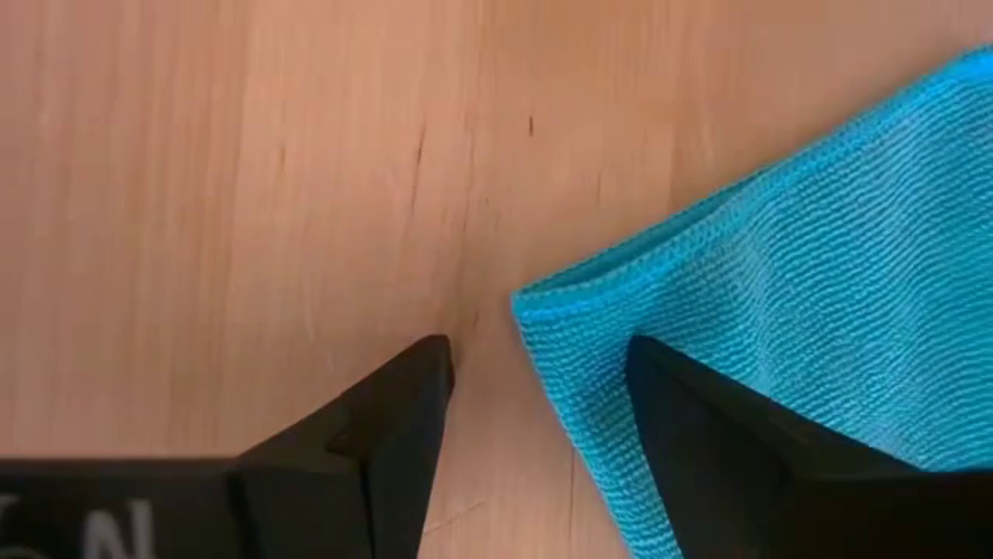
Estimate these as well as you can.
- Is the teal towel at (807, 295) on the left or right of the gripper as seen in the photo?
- Right
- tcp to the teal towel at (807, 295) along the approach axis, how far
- 0.3 in
